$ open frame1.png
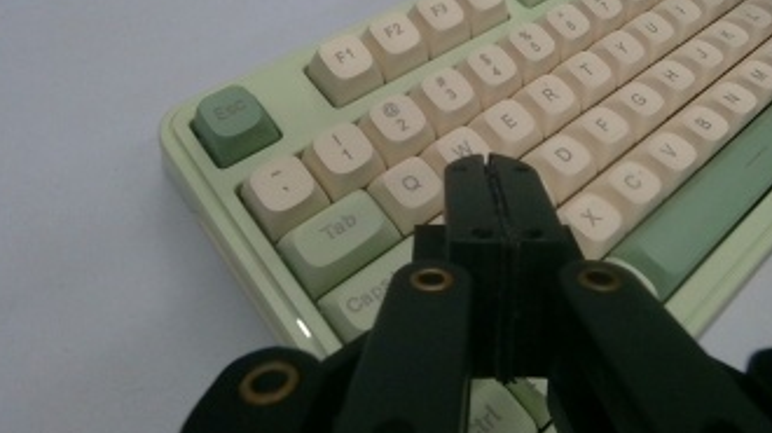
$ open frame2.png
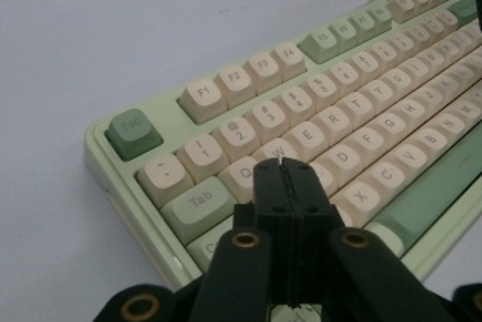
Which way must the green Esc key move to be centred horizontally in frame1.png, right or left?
Right.
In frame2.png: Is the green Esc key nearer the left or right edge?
Left.
